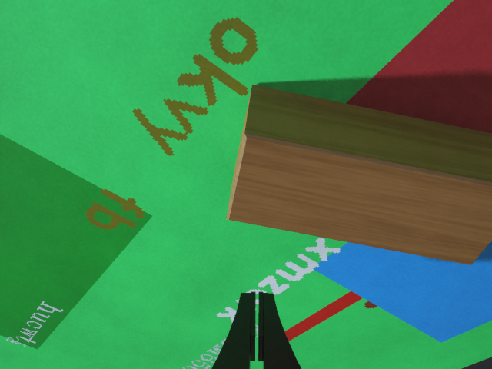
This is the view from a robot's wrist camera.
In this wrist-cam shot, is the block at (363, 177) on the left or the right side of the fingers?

right

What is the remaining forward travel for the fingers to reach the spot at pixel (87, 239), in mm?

25 millimetres

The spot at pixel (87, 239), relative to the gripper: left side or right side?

left

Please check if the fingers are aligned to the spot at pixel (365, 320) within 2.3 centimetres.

no

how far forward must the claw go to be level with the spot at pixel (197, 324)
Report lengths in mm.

33 millimetres

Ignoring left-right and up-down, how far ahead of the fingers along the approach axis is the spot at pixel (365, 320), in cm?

2.7 centimetres

